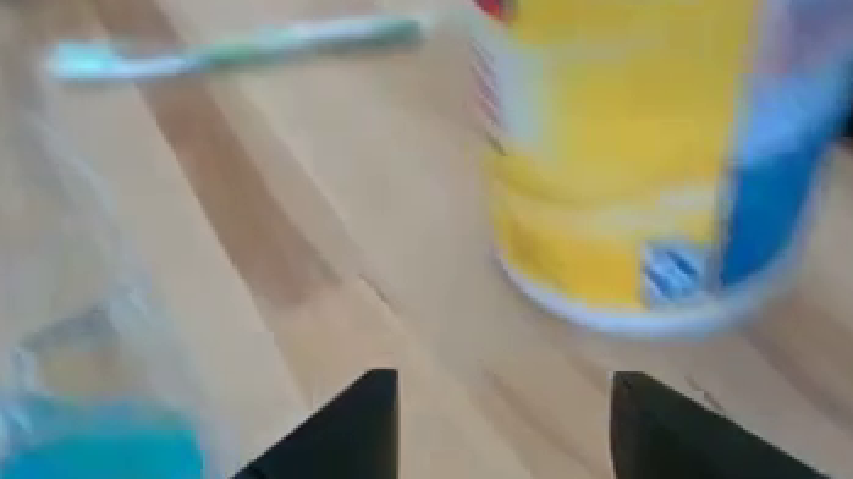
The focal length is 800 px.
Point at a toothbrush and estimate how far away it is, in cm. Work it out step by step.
Position in the image: (84, 59)
Edge pixels: (49, 66), (426, 33)
Size in the image = sqrt((426 - 49)^2 + (66 - 33)^2) = 378 px
Actual size: about 20.7 cm
Distance = focal length * actual size / size in the image = 800 * 20.7 / 378 = 43.8 cm
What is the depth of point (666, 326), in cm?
24.5
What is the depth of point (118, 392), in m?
0.265
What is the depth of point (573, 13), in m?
0.177
